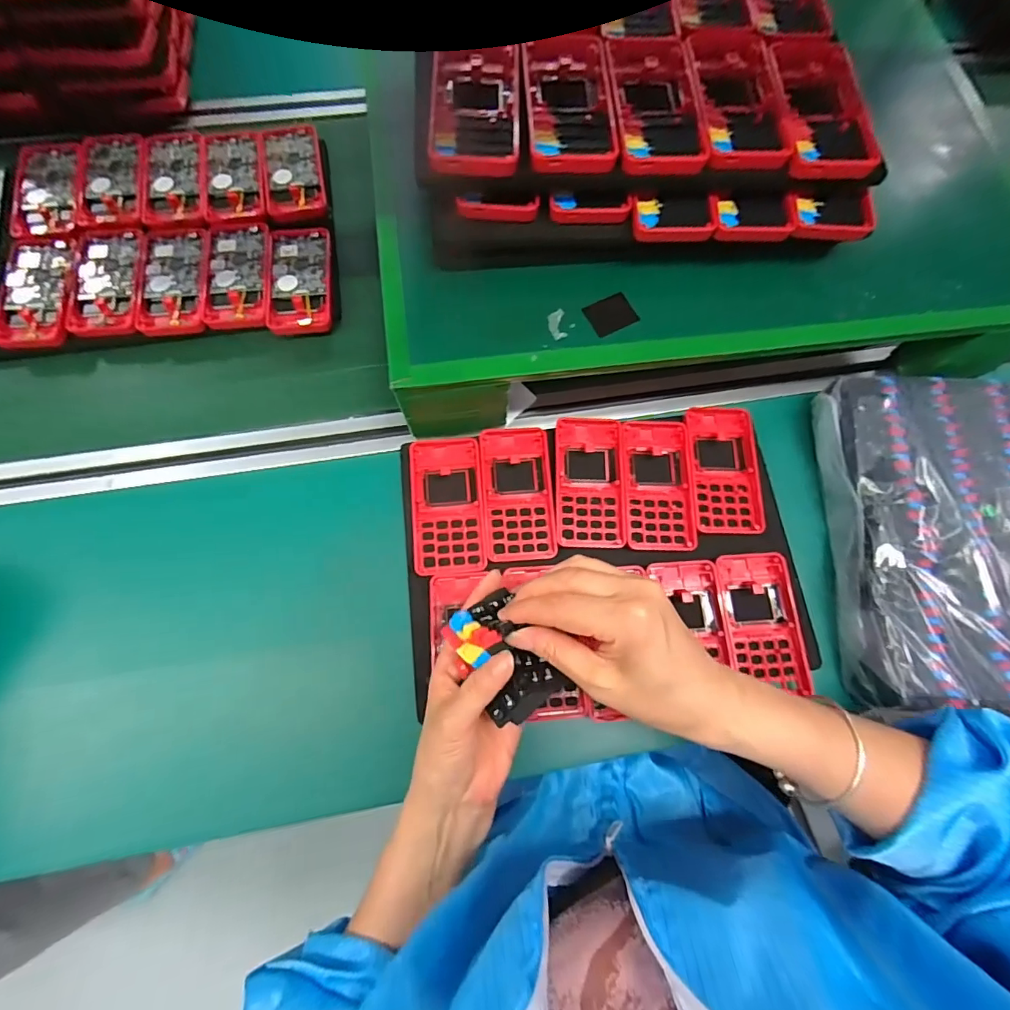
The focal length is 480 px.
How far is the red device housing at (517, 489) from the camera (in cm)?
43.0
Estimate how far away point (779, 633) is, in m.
0.402
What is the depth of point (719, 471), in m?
0.442
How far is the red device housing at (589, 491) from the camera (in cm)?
43.7
